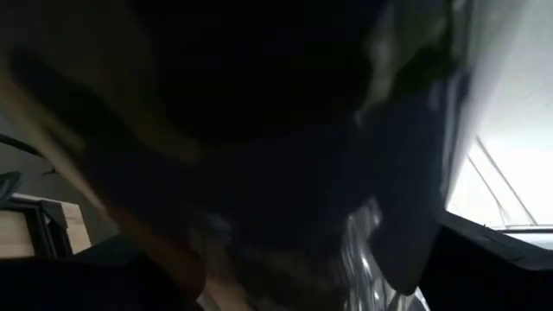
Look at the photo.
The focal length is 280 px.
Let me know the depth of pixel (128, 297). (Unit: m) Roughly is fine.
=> About 0.06 m
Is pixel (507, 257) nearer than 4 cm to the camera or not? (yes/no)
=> No
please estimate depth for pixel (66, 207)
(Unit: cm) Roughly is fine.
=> About 62 cm
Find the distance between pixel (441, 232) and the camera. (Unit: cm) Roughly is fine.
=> About 8 cm
